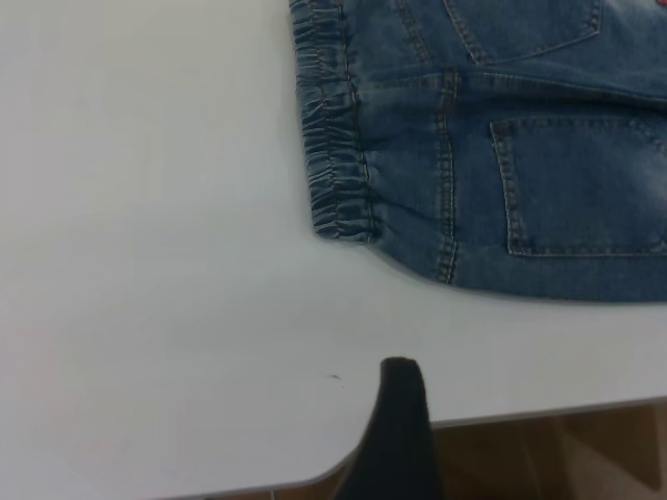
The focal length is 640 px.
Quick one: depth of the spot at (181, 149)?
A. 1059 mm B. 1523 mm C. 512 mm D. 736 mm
C.
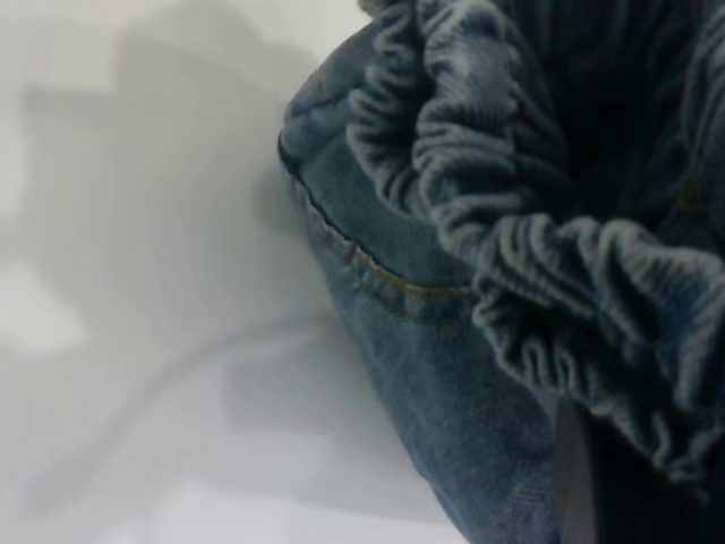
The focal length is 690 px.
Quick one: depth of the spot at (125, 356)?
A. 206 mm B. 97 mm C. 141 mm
A.
